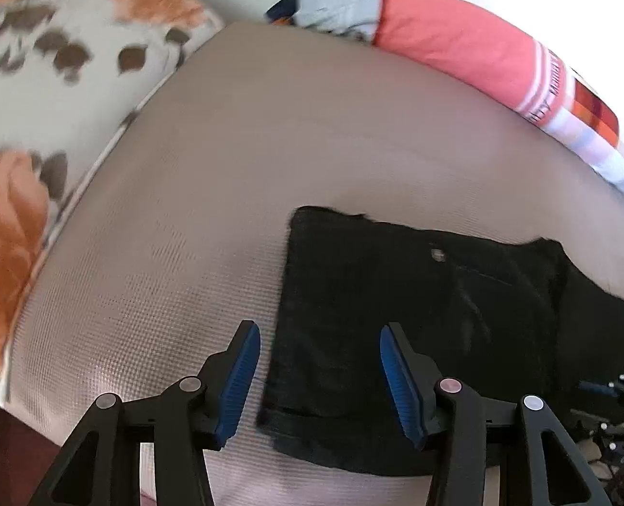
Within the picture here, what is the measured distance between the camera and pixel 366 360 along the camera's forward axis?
152 millimetres

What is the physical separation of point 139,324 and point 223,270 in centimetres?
7.7

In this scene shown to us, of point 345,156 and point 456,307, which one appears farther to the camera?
point 345,156

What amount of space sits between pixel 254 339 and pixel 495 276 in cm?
21.2

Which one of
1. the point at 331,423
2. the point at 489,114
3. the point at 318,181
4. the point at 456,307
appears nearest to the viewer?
the point at 331,423

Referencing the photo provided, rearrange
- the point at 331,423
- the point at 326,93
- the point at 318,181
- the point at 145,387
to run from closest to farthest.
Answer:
the point at 331,423
the point at 145,387
the point at 318,181
the point at 326,93

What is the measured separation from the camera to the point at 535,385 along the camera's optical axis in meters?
0.188

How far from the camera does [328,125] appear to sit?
29.5 centimetres

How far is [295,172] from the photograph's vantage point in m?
0.260

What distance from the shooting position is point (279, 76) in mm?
323

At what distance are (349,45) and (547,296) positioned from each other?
460 millimetres

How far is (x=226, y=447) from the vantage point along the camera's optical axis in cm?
15.7

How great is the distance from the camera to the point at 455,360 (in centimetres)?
18.1

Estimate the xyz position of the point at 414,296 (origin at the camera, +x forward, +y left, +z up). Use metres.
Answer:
(0.180, -0.066, -0.028)

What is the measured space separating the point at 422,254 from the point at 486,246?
9.2 cm

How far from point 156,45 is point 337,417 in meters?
0.426

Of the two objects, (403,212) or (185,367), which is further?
(403,212)

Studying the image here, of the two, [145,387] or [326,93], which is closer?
[145,387]

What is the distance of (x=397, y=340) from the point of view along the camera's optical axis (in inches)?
3.91

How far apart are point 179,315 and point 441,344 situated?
0.184 meters

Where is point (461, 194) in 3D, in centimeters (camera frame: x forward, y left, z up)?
(28.6, -16.2, 6.4)

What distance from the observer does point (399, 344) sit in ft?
0.318

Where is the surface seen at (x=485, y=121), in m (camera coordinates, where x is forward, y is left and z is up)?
(0.372, -0.271, 0.206)
